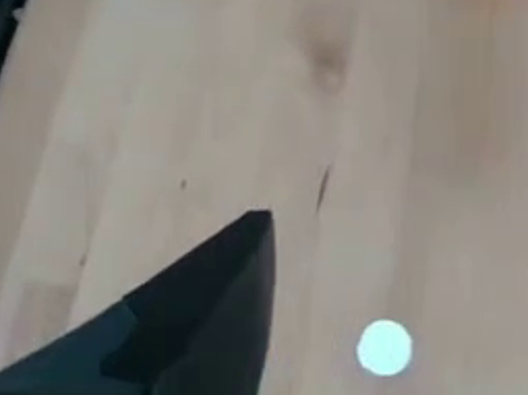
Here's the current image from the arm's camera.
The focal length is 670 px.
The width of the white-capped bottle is 2.9 centimetres.
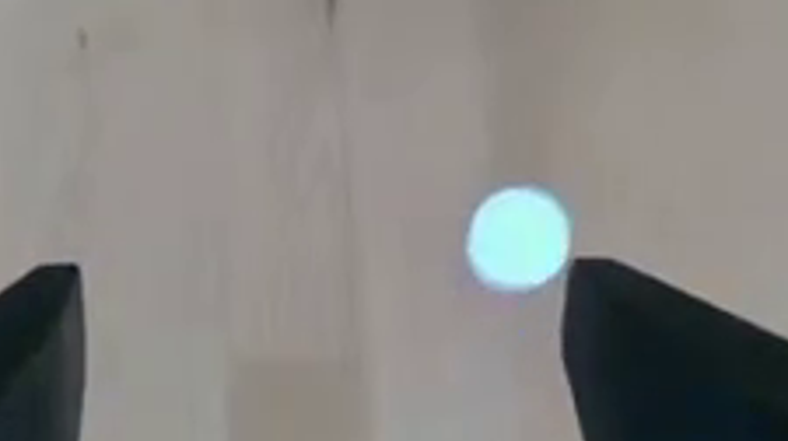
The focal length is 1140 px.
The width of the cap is 2.9 centimetres.
